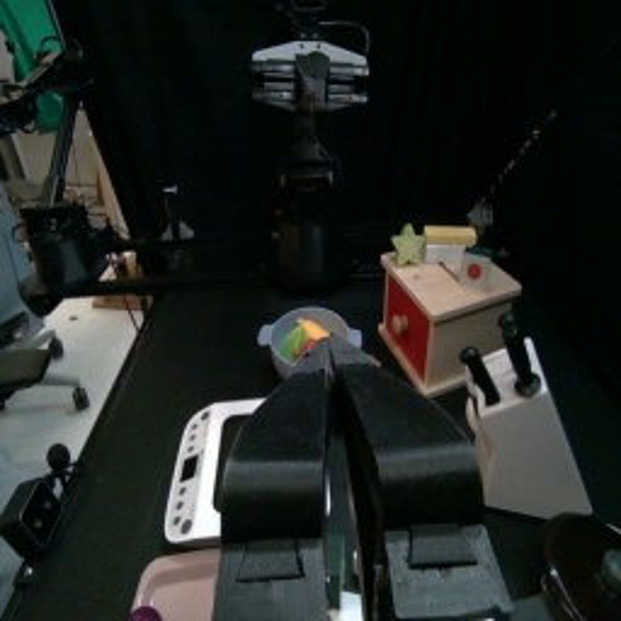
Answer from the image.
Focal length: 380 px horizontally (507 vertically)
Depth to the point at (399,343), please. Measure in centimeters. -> 60.2
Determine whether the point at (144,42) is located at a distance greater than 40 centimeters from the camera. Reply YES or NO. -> YES
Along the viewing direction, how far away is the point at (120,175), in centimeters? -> 81.9
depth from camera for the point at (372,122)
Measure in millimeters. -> 858
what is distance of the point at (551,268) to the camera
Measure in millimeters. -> 703
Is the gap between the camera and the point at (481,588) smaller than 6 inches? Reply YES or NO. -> YES
